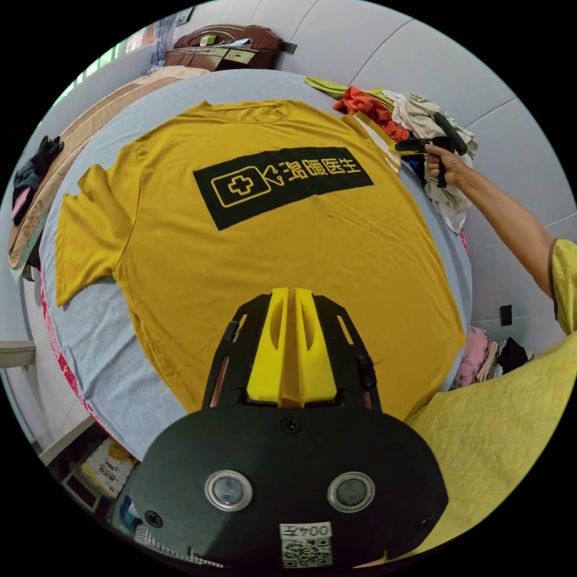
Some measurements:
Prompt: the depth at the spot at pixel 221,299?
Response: 21.1 cm

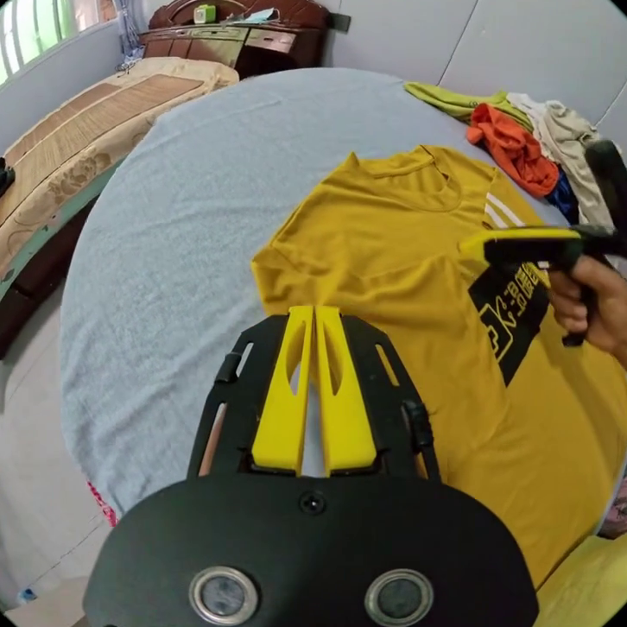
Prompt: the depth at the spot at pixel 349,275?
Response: 26.2 cm

